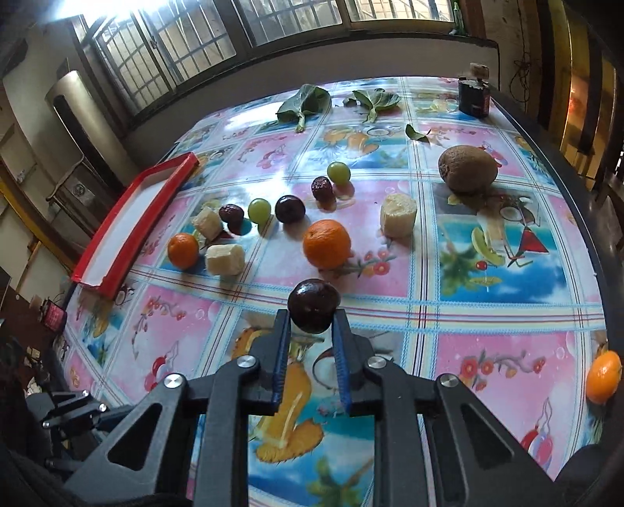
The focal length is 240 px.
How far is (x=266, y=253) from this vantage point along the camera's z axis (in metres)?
0.212

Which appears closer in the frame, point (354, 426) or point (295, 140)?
point (354, 426)

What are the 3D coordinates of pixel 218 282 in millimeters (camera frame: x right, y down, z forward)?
(-83, 24, 208)

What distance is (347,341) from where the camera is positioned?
0.090 m

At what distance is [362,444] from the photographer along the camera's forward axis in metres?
0.104

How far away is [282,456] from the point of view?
108 mm

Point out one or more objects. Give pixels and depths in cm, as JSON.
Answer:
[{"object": "kiwi", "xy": [467, 168], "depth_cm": 16.4}]

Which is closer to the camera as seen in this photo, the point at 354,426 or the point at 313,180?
the point at 354,426

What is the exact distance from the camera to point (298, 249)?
204 mm

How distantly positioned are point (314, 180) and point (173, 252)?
158mm

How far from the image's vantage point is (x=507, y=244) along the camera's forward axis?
14.5 cm

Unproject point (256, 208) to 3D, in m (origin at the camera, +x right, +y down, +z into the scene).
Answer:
(-0.051, -0.047, 0.224)

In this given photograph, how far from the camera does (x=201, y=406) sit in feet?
0.200

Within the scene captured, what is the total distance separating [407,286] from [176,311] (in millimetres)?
203

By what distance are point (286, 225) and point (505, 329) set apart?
20.3cm

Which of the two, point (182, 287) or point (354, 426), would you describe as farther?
point (182, 287)

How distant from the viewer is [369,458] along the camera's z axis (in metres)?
0.097

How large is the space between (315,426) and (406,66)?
1.351m
